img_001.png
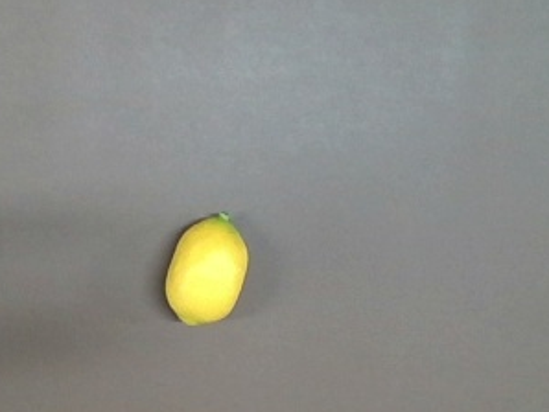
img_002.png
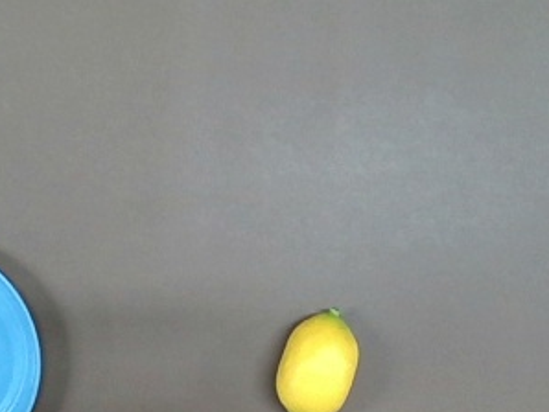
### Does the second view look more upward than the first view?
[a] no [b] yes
b

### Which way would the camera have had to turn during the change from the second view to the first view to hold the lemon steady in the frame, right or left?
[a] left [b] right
a

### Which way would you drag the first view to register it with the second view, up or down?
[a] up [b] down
b

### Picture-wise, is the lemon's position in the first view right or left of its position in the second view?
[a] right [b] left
b

